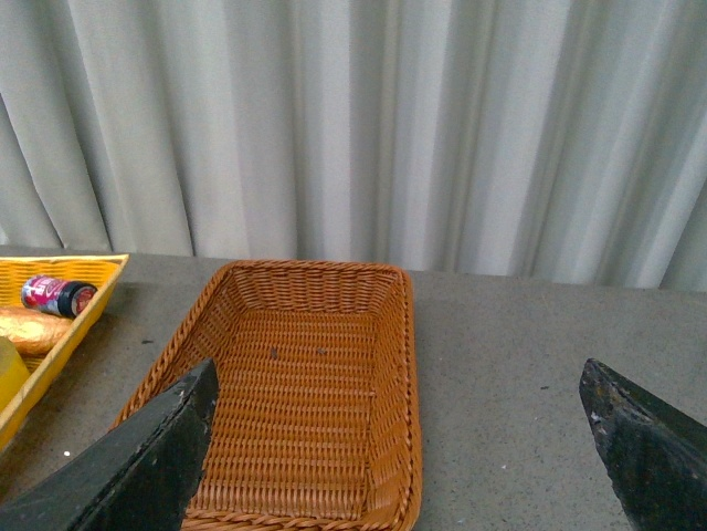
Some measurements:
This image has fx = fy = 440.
Say how far the point at (x=612, y=448) is from the point at (x=572, y=373). Give it in cm. Return JSON. -> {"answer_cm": 46.3}
Is it the case that the point at (x=13, y=294) lies farther from the camera than the point at (x=601, y=387)? Return JSON. -> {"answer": true}
Estimate the camera's range to the point at (x=49, y=388). Give it in cm. Return JSON. -> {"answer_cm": 47.2}
Seen from the camera, which is farther off, the point at (x=572, y=373) or the point at (x=612, y=448)? Return JSON. -> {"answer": "point at (x=572, y=373)"}
What distance is there between the point at (x=49, y=388) and the point at (x=13, y=294)? Give it in cm. Return JSON. -> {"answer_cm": 20.7}
Say how far the point at (x=601, y=387) is from the point at (x=13, y=134). Give it in cm. Return JSON. -> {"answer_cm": 80.0}
Compared with the point at (x=13, y=134), is the point at (x=145, y=428) closer to the camera? Return JSON. -> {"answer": true}
